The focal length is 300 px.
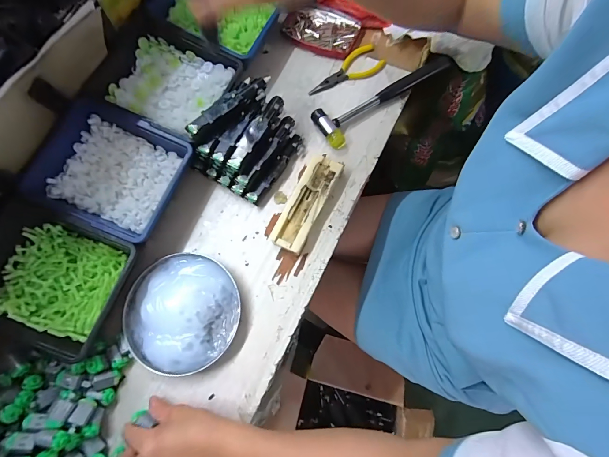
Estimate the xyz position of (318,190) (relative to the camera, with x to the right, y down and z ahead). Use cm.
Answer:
(1.9, -5.2, 41.8)

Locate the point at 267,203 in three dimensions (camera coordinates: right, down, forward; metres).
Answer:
(-0.053, -0.036, 0.435)

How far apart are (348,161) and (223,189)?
7.31 inches

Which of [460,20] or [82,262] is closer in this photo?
[460,20]

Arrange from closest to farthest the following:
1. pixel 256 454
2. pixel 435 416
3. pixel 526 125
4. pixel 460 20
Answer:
pixel 526 125 < pixel 256 454 < pixel 460 20 < pixel 435 416

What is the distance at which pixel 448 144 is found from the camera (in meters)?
0.864

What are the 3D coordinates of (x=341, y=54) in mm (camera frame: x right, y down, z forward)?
(57, -273, 479)

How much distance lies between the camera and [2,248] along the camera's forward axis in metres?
0.366

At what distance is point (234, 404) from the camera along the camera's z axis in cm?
37.1

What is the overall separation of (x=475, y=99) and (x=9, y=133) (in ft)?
2.506

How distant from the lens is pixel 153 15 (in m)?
0.442

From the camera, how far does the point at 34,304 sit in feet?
1.217

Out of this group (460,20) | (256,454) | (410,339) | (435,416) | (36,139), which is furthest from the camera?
(435,416)

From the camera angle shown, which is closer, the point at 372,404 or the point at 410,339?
the point at 410,339

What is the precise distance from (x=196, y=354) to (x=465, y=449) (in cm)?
29.2

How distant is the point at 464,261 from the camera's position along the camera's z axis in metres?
0.280

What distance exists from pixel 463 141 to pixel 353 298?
0.590m

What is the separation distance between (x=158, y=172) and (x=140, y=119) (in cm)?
7.1

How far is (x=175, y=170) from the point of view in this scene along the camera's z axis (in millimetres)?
409

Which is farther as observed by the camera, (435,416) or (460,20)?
(435,416)

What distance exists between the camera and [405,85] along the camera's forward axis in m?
0.468

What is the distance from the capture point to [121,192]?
406 millimetres

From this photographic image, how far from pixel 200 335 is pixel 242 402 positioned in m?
0.095
